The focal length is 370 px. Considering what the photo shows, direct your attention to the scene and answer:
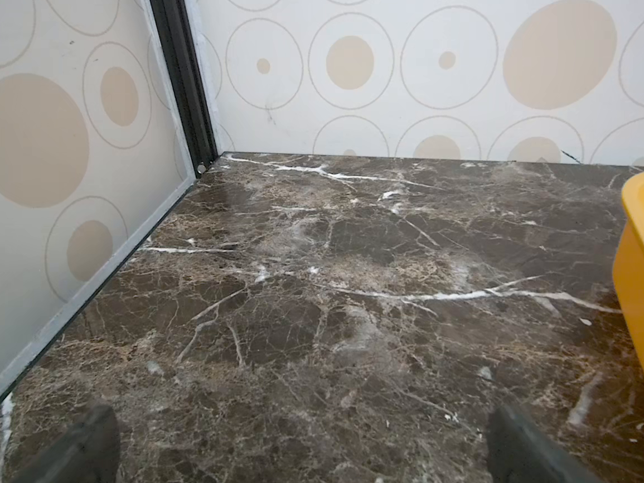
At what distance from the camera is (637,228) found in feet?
0.69

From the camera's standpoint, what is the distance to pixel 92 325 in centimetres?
27.8

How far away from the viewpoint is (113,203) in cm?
39.5

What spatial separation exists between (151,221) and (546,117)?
1.562 feet

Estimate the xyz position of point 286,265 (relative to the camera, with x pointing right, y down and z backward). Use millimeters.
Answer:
(-31, 18, -316)

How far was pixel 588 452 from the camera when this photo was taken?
7.82 inches

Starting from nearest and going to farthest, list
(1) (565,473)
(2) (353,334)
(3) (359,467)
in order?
(1) (565,473), (3) (359,467), (2) (353,334)

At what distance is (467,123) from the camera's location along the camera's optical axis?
0.46m

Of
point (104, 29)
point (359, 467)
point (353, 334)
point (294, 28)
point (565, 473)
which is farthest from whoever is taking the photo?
point (294, 28)

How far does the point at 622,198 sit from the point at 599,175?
0.19 meters

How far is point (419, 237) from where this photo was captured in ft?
1.10

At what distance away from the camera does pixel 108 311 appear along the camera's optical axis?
0.29 m

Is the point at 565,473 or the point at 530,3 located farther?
the point at 530,3

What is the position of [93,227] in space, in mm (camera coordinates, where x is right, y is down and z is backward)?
(-234, -14, -371)

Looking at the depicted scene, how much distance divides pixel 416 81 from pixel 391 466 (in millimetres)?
383

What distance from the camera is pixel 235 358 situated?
250 millimetres

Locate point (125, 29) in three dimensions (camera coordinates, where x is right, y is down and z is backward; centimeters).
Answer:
(-21.7, -21.9, -38.8)

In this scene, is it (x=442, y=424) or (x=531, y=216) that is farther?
(x=531, y=216)

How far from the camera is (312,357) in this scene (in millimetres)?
249

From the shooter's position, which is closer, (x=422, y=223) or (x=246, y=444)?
(x=246, y=444)

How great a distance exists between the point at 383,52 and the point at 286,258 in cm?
26.7

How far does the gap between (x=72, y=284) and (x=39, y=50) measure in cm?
19.7

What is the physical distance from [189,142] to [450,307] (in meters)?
0.41
